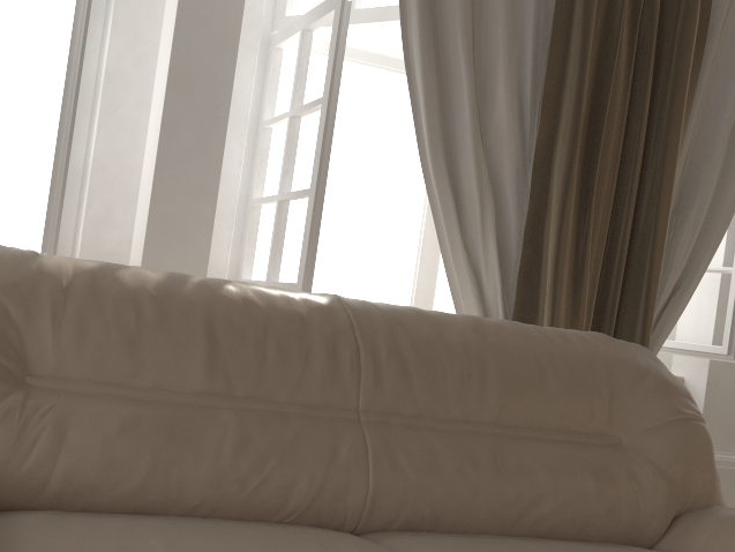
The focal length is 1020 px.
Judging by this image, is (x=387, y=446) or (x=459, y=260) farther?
(x=459, y=260)

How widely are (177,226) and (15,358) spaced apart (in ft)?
4.20

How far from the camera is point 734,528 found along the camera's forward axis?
6.92 feet

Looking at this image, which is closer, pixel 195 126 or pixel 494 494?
pixel 494 494

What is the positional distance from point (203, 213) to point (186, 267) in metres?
0.17

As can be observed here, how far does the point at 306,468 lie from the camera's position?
189 centimetres

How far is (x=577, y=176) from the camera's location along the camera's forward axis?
3052 millimetres

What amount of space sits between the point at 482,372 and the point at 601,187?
114 centimetres

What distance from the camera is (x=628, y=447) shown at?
2.27 meters

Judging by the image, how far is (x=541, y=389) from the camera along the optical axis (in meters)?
2.22

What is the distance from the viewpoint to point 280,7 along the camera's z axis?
3.61 meters

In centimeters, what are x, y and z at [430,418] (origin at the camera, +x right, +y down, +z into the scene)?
(13, 29, 209)

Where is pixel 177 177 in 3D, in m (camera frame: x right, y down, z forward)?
(-0.56, -0.29, 3.02)

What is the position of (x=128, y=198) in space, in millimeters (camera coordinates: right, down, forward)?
(-781, -255, 3324)

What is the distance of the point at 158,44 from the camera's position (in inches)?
132

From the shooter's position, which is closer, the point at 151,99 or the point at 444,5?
the point at 444,5

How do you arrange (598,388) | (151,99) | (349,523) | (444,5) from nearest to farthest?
1. (349,523)
2. (598,388)
3. (444,5)
4. (151,99)

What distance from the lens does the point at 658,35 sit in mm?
3202

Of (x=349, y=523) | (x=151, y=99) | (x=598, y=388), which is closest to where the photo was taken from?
(x=349, y=523)

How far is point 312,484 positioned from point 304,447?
0.23ft

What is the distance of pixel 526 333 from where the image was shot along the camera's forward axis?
7.71ft

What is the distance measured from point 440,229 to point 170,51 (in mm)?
953

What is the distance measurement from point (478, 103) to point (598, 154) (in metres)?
0.38
